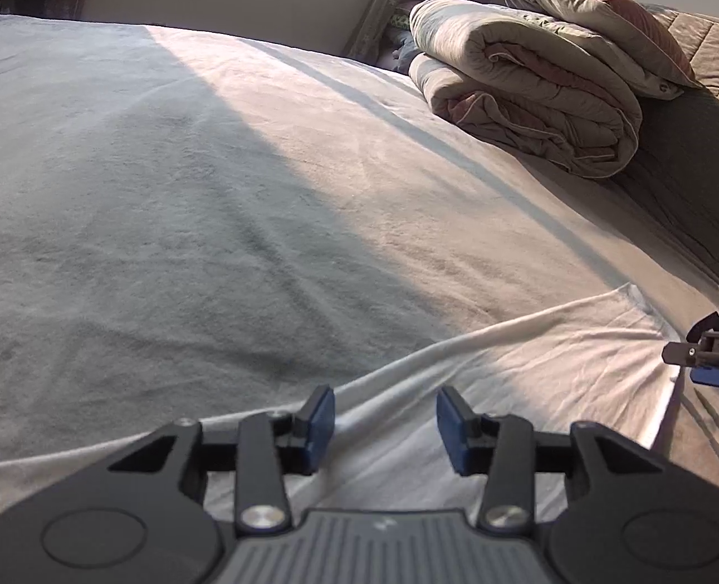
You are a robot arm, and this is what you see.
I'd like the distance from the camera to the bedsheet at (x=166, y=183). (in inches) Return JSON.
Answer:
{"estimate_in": 10.8}
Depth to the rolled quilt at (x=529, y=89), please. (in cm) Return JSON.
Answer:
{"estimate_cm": 72.5}
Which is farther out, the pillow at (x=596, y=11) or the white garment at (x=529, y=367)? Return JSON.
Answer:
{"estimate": "pillow"}
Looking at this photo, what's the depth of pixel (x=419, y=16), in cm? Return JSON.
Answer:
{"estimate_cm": 97.6}
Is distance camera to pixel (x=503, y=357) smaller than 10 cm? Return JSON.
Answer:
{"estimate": false}
